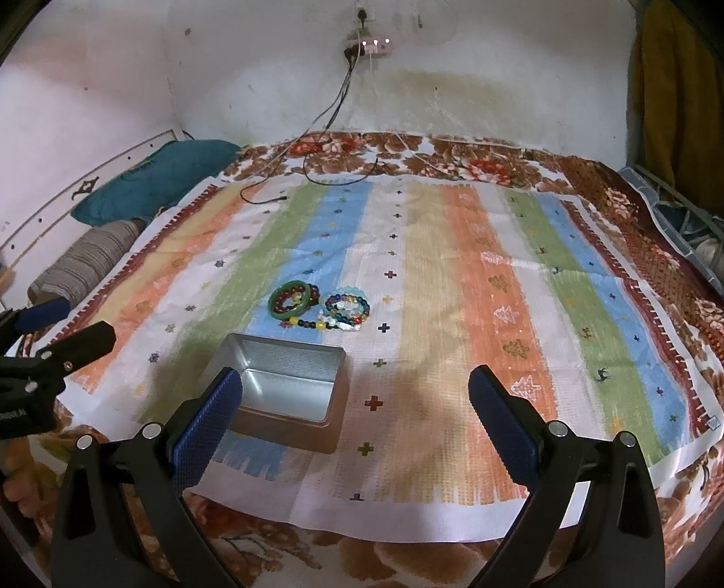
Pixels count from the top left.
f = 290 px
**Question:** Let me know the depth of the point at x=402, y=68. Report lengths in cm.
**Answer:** 79.7 centimeters

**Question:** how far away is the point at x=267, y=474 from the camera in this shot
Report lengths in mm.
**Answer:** 226 millimeters

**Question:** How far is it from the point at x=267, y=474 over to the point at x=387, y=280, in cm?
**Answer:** 33.3 centimeters

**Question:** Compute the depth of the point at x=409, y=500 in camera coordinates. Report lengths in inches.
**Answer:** 8.1 inches

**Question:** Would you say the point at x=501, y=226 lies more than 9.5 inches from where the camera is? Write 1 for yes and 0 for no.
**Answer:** 1

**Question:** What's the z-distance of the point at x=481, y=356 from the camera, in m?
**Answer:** 0.341 meters

